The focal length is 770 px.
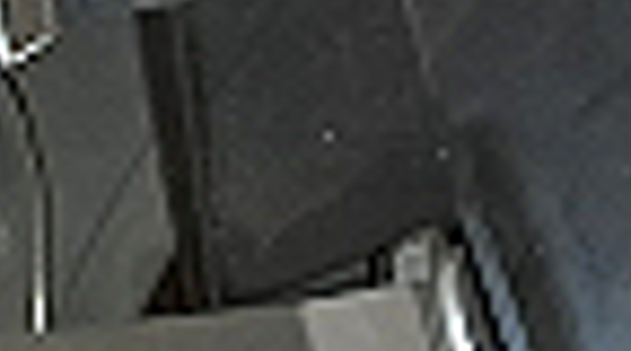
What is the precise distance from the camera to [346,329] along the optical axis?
10.83 inches

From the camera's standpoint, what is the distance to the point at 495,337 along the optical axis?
1.197ft

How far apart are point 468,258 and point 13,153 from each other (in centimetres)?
36.4

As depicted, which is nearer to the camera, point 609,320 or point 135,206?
point 609,320

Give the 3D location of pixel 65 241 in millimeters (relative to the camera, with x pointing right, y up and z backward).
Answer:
(-170, -46, -545)

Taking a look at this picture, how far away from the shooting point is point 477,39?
43.9 cm

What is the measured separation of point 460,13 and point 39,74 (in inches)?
12.51

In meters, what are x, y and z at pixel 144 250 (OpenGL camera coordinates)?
(-0.110, -0.049, -0.512)

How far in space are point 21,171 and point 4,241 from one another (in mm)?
51

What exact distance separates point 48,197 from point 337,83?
22.0 cm

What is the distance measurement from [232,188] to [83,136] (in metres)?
0.12

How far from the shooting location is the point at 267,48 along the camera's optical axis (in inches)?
21.71

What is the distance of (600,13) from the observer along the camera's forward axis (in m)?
0.41

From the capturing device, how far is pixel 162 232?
20.04 inches

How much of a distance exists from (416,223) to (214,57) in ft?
0.69

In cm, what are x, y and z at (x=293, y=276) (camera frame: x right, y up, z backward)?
(-1.3, -6.4, -48.3)

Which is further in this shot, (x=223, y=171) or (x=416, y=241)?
(x=223, y=171)

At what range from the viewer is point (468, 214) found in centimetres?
37.6

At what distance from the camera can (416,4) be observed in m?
0.46

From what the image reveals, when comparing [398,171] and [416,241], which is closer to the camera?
[416,241]

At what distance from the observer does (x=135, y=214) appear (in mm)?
522
